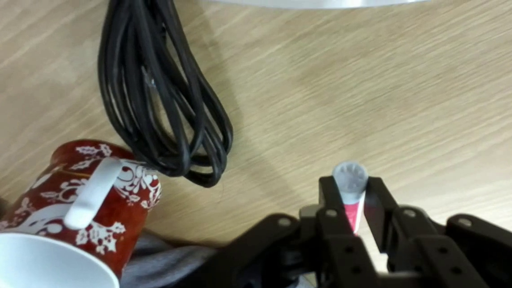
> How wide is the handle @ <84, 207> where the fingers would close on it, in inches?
Around 0.5 inches
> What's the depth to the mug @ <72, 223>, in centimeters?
Around 19.3 centimeters
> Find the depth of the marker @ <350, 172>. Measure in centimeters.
Around 17.2 centimeters
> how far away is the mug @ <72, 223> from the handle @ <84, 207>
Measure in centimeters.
Around 1.4 centimeters
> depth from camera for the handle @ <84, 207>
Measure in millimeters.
Around 189 millimeters
